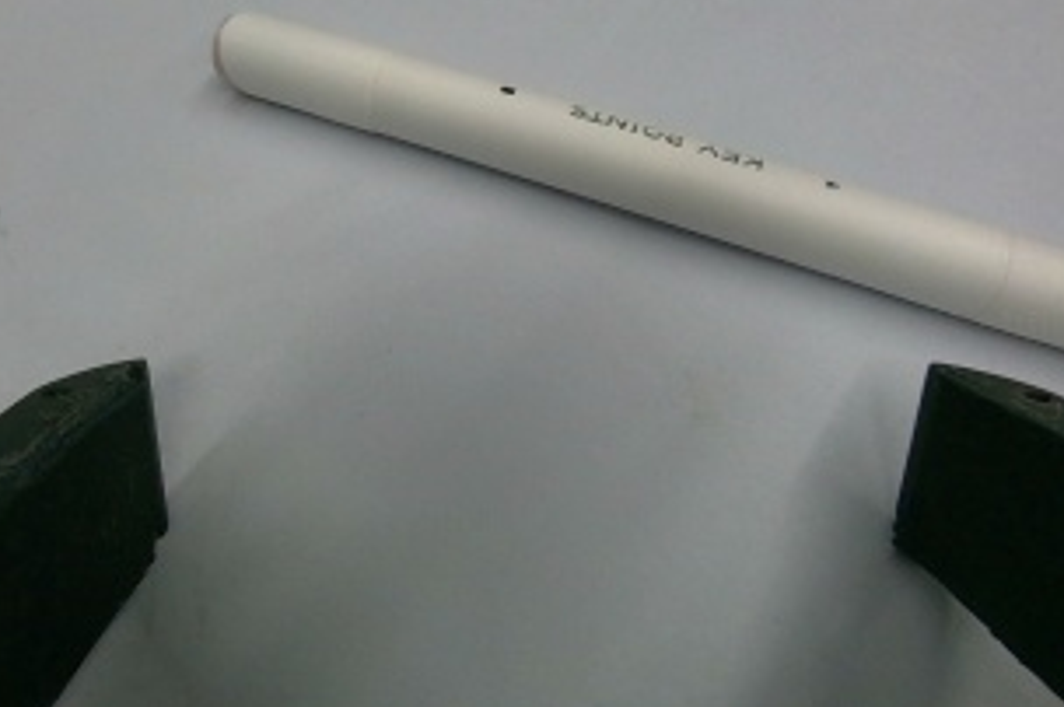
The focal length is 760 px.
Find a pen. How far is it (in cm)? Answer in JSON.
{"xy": [701, 183], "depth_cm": 10.9}
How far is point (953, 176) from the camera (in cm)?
12.3
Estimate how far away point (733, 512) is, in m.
0.100
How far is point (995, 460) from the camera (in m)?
0.072
